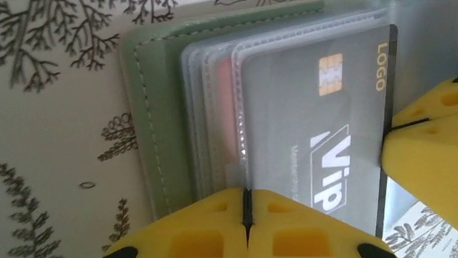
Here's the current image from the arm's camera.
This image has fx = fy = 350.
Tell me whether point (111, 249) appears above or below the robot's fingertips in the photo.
below
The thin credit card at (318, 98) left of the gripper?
nope
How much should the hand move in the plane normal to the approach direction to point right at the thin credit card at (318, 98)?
2.1cm to the right / 2.2cm up
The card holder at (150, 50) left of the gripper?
yep
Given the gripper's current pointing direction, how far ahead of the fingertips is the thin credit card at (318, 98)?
2.1cm
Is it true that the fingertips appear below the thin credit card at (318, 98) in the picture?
yep
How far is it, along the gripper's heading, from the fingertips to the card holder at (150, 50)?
0.5cm
